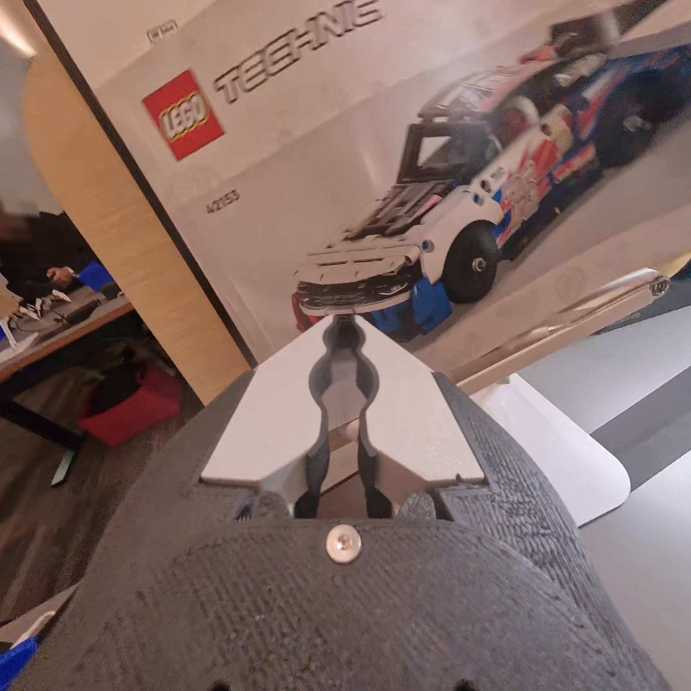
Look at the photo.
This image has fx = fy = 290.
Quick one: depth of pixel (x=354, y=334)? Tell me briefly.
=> Pixel (x=354, y=334) sits about 12.6 centimeters away.
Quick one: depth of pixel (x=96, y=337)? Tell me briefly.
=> Pixel (x=96, y=337) sits about 125.3 centimeters away.
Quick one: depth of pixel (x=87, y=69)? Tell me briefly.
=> Pixel (x=87, y=69) sits about 11.3 centimeters away.
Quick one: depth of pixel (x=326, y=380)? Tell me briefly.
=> Pixel (x=326, y=380) sits about 10.5 centimeters away.
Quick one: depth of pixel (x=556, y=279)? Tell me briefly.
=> Pixel (x=556, y=279) sits about 16.9 centimeters away.
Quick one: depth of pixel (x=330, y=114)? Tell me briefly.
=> Pixel (x=330, y=114) sits about 13.1 centimeters away.
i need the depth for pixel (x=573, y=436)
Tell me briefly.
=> 27.1 centimeters from the camera.
